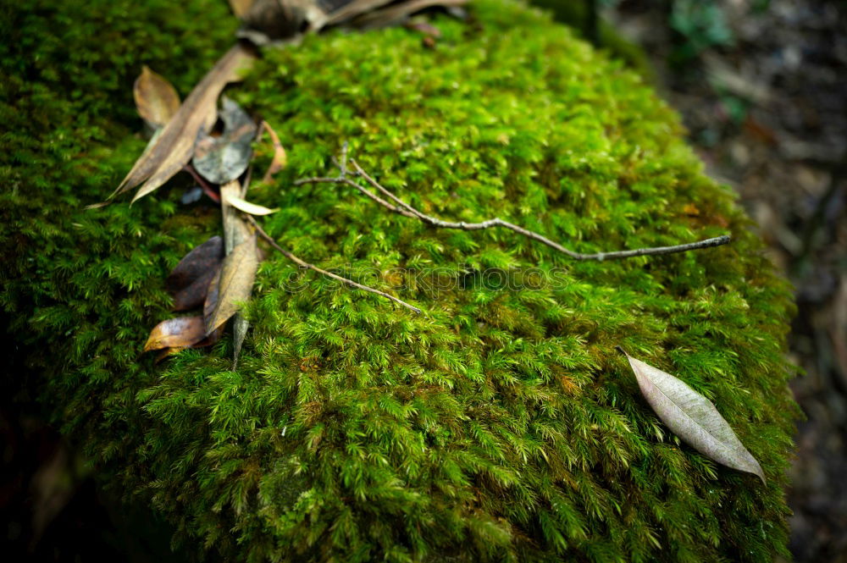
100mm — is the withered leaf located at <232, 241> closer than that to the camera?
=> No.
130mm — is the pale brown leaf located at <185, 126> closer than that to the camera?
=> No.
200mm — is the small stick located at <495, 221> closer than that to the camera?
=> No.
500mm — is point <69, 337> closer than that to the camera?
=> Yes.
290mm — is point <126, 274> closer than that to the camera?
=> Yes.
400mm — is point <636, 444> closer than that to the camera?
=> Yes.
